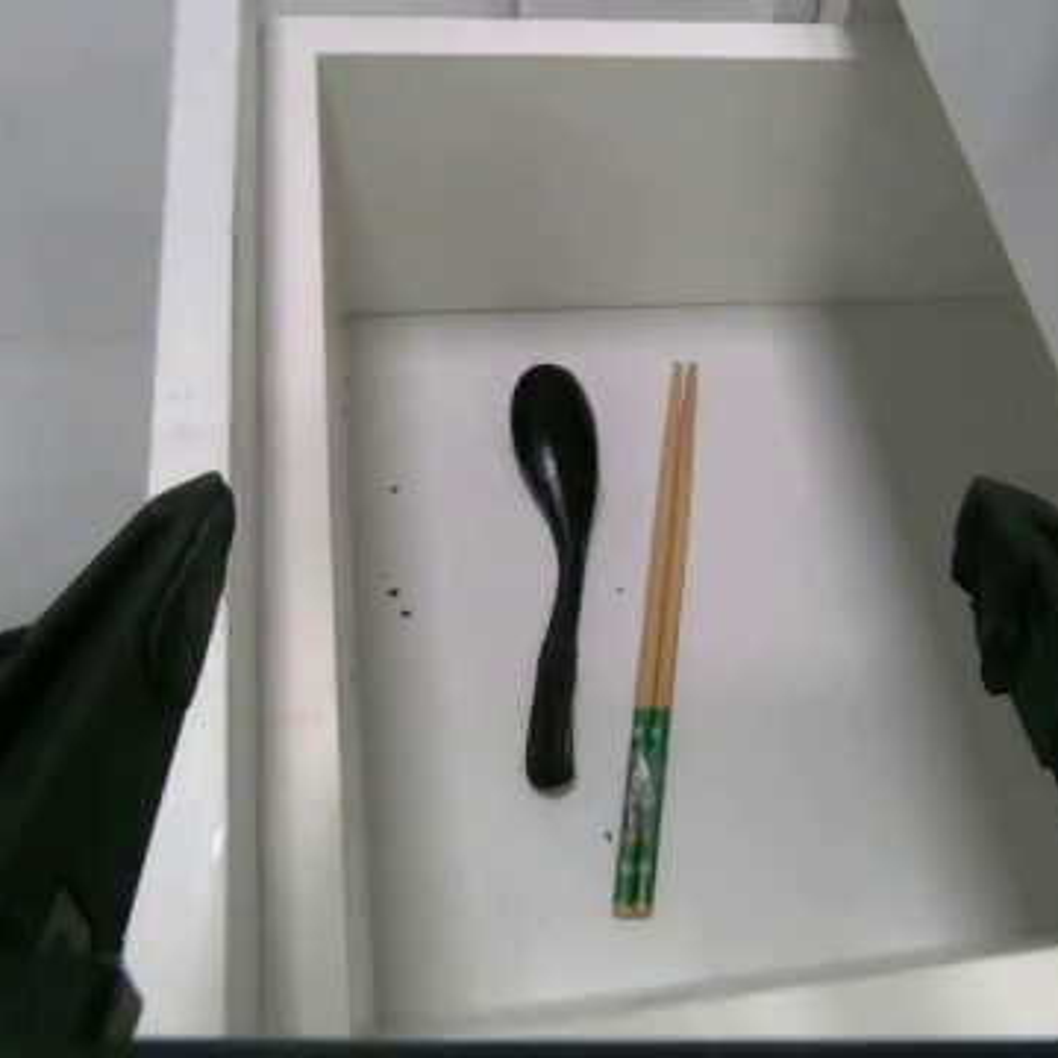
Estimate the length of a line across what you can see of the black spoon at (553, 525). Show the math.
Actual size ~ 17.1 cm
Endpoints: (553, 365), (553, 789)
Size in pixels = 789 - 365 = 424 px
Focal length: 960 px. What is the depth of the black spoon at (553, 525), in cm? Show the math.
Depth = focal length * actual size / size in pixels = 960 * 17.1 / 424 = 38.7 cm
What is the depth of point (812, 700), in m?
0.358
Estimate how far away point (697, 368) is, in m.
0.419
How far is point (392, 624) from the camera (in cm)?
37.4
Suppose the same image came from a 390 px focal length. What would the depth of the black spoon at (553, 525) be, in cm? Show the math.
Depth = focal length * actual size / size in pixels = 390 * 17.1 / 424 = 15.7 cm
